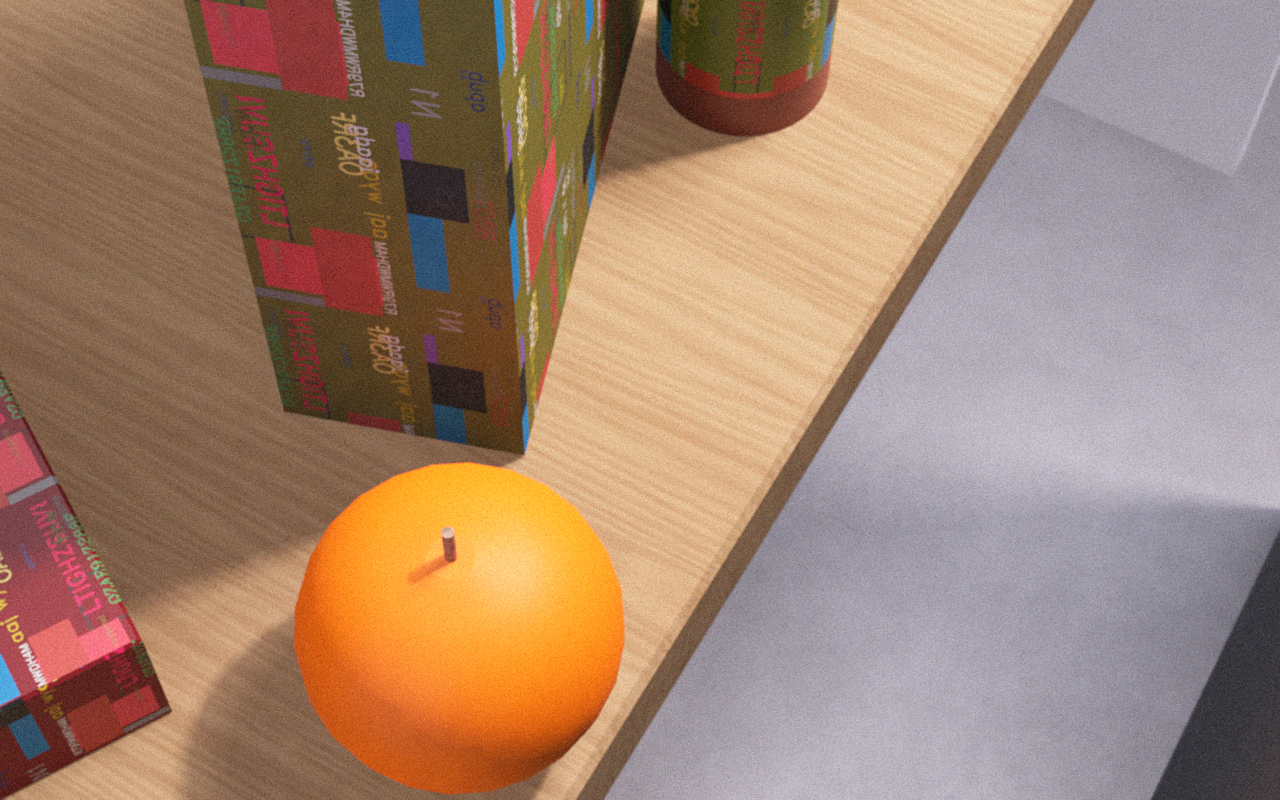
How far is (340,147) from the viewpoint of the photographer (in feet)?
1.384

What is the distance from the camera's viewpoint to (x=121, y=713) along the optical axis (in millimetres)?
464

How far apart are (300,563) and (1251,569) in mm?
790

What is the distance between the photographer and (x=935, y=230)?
0.553m

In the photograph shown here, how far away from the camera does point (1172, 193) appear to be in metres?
1.303

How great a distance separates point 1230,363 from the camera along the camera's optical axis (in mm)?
1242

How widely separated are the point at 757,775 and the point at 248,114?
74.6 centimetres

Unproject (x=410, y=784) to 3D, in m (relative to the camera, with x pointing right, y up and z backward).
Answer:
(-0.046, -0.076, -0.443)

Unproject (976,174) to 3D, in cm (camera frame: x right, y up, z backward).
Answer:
(8.6, 5.8, -57.1)

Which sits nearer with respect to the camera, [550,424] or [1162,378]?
[550,424]

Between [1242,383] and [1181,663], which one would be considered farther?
[1242,383]

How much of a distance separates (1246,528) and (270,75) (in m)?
0.882

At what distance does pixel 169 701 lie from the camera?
1.567ft

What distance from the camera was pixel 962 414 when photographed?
4.012 ft

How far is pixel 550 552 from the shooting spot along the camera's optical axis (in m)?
0.433

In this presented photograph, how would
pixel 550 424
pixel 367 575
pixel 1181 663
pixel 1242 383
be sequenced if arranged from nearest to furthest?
pixel 367 575 → pixel 550 424 → pixel 1181 663 → pixel 1242 383

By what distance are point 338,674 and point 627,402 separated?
117 mm

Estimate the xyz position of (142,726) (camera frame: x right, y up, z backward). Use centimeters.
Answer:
(-10.6, -6.9, -47.3)

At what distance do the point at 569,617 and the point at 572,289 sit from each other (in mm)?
124

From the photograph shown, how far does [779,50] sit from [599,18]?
0.166 feet

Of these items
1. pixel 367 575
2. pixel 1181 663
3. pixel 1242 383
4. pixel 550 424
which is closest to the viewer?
pixel 367 575

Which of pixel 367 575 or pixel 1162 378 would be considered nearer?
pixel 367 575

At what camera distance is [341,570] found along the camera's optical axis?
0.432 meters
